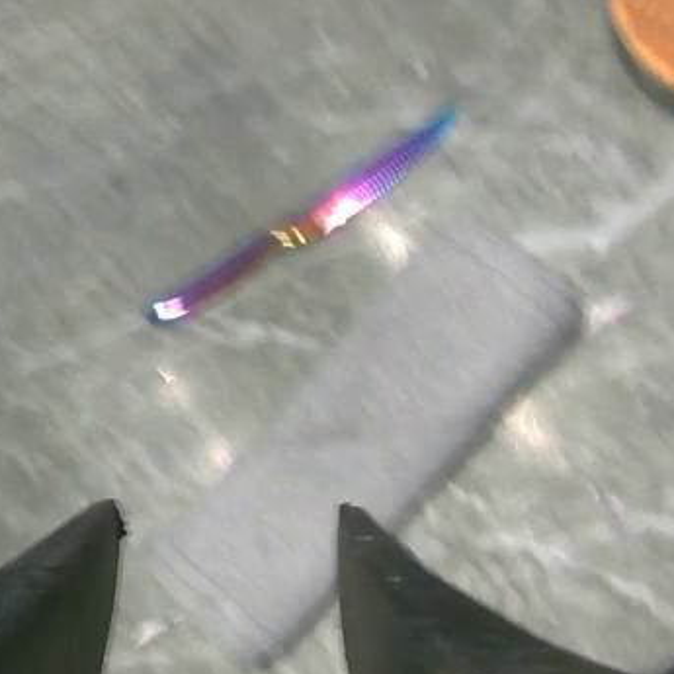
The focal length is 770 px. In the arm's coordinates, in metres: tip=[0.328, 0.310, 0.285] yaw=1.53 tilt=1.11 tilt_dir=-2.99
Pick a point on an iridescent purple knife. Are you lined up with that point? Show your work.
Iridescent purple knife: pixel (368, 180)
Spot straight below the gripper: (436, 563)
Offset right in the image: about -0.027 m
Offset up in the image: about 0.217 m
Image right, in the arm's axes = (cos(yaw), sin(yaw)) = (cos(1.53), sin(1.53)) = (0.041, 0.999)
Image up, in the arm's axes = (-sin(yaw), cos(yaw)) = (-0.999, 0.041)
Move = offset right * image right + offset up * image up = -0.027 * (0.041, 0.999) + 0.217 * (-0.999, 0.041) = (-0.218, -0.018) m
New position = tip + move = (0.328, 0.310) + (-0.218, -0.018) = (0.110, 0.292) m
Distance to move = sqrt((-0.218)^2 + (-0.018)^2) = 0.219 m
Lined up (within 0.02 m)? 0.219 >= 0.02, so no
